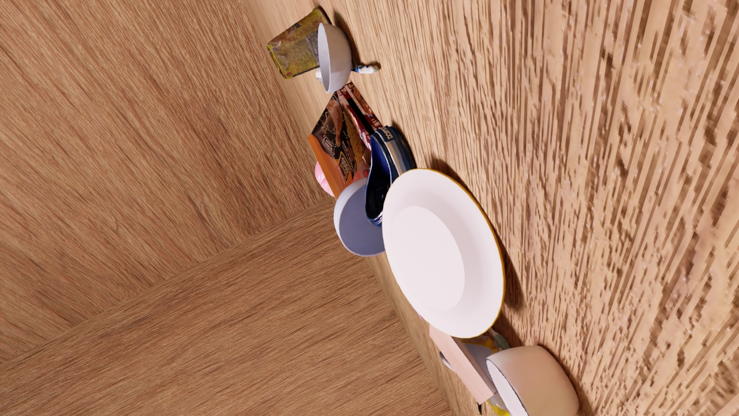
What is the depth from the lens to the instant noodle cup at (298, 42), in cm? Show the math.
Opposite edges: (274, 63), (330, 22)
Actual span parallel to the image plane: about 12.1 cm
Span in pixels = sqrt((330 - 274)^2 + (63 - 22)^2) = 69 px
Focal length: about 530 px
Depth = focal length * actual span / span in pixels = 530 * 12.1 / 69 = 92.9 cm
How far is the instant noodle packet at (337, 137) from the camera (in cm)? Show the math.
Opposite edges: (328, 101), (364, 176)
Actual span parallel to the image plane: about 16.2 cm
Span in pixels = sqrt((364 - 328)^2 + (176 - 101)^2) = 83 px
Depth = focal length * actual span / span in pixels = 530 * 16.2 / 83 = 103.4 cm
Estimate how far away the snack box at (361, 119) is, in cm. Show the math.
Opposite edges: (336, 91), (370, 142)
Actual span parallel to the image plane: about 10.9 cm
Span in pixels = sqrt((370 - 336)^2 + (142 - 91)^2) = 61 px
Depth = focal length * actual span / span in pixels = 530 * 10.9 / 61 = 94.7 cm
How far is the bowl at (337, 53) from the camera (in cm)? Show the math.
Opposite edges: (327, 23), (333, 92)
Actual span parallel to the image plane: about 10.9 cm
Span in pixels = sqrt((333 - 327)^2 + (92 - 23)^2) = 69 px
Depth = focal length * actual span / span in pixels = 530 * 10.9 / 69 = 83.7 cm
